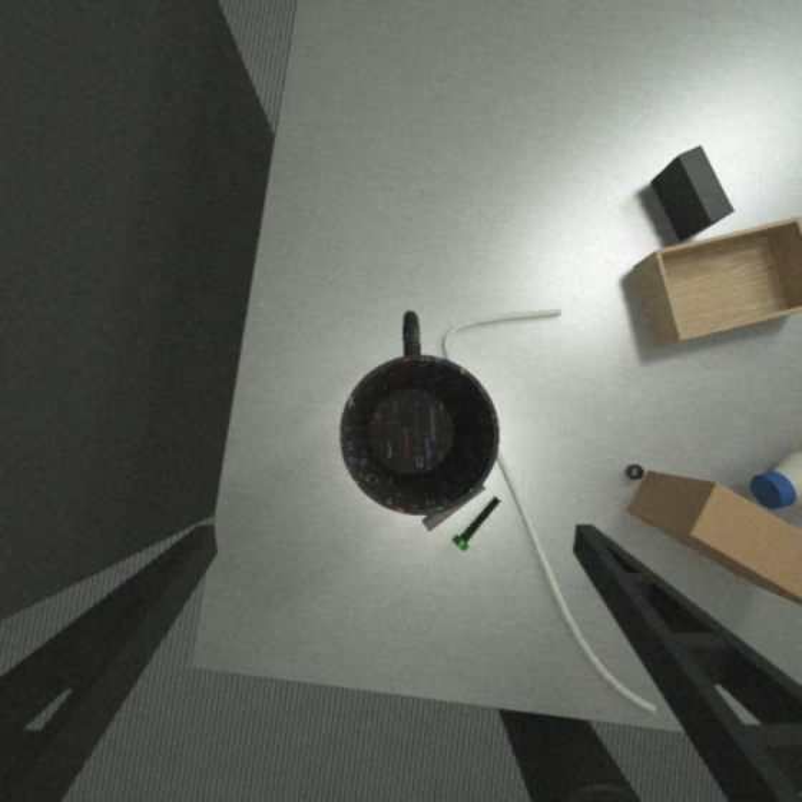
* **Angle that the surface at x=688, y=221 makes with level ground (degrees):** 90
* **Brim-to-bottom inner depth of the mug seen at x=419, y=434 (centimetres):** 12.7
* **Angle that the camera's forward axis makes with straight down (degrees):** 3
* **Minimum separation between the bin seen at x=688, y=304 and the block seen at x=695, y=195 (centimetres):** 1.1
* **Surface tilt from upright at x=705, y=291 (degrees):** 90
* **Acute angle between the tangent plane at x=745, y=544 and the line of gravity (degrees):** 90
